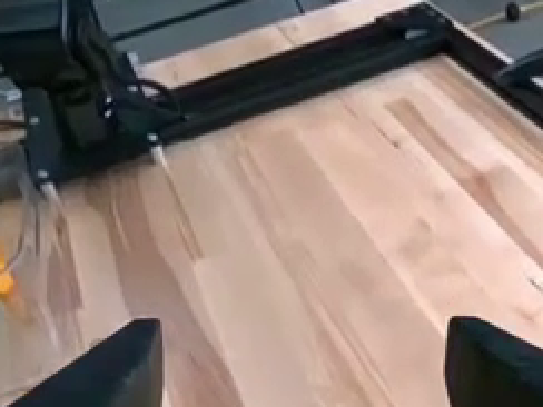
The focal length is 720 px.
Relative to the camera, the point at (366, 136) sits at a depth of 661 mm.
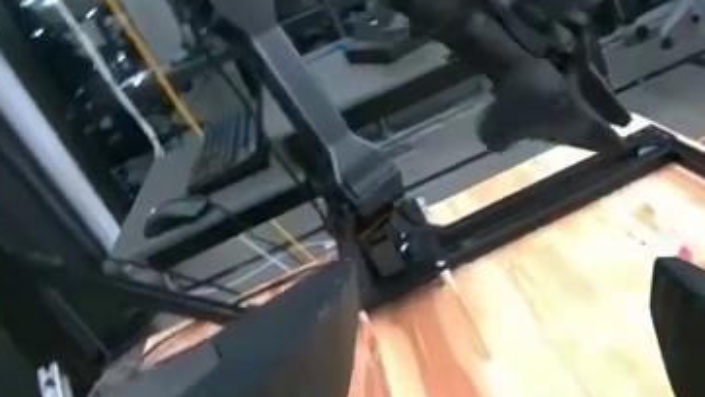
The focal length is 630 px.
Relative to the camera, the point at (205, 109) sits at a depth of 3798 mm.
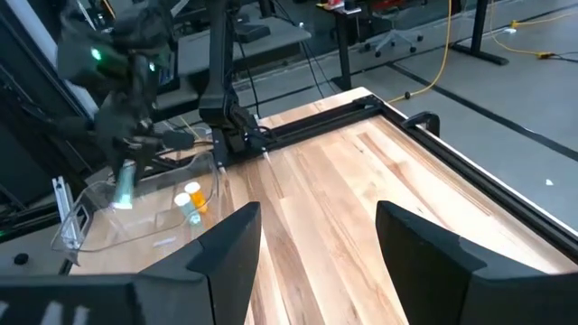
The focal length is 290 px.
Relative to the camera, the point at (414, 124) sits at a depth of 649 mm.
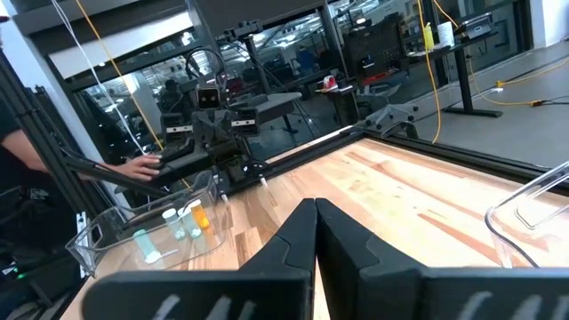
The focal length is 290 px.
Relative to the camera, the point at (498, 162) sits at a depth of 437 mm.
